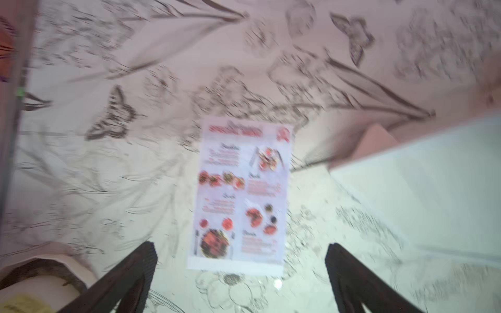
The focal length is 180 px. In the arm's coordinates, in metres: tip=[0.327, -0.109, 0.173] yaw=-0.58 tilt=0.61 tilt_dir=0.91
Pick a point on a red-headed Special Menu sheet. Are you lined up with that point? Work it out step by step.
Red-headed Special Menu sheet: at (242, 194)
Spot straight below the gripper: (237, 206)
Gap right in the picture ≈ 0.006 m
Gap up in the picture ≈ 0.016 m
Picture right, in the arm's axes = (cos(yaw), sin(yaw)) = (cos(-0.58), sin(-0.58)) = (0.836, -0.548)
Picture up, in the arm's axes = (-sin(yaw), cos(yaw)) = (0.548, 0.836)
Move = gap right × picture right + gap up × picture up = 0.006 × (0.836, -0.548) + 0.016 × (0.548, 0.836) = (0.014, 0.010) m
Target = tip + move = (0.327, -0.109) + (0.014, 0.010) = (0.341, -0.099) m
Length of the move = √(0.014² + 0.010²) = 0.017 m
Lined up (within 0.02 m)? 0.017 < 0.02, so yes
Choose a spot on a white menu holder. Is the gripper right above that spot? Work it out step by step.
White menu holder: at (433, 194)
Spot straight below the gripper: (237, 206)
Gap right in the picture ≈ 0.203 m
Gap up in the picture ≈ 0.022 m
Picture right, in the arm's axes = (cos(yaw), sin(yaw)) = (cos(-0.58), sin(-0.58)) = (0.836, -0.548)
Picture up, in the arm's axes = (-sin(yaw), cos(yaw)) = (0.548, 0.836)
Move = gap right × picture right + gap up × picture up = 0.203 × (0.836, -0.548) + 0.022 × (0.548, 0.836) = (0.182, -0.093) m
Target = tip + move = (0.327, -0.109) + (0.182, -0.093) = (0.509, -0.202) m
Length of the move = √(0.182² + (-0.093)²) = 0.204 m
Lined up (within 0.02 m)? 0.204 ≥ 0.02, so no
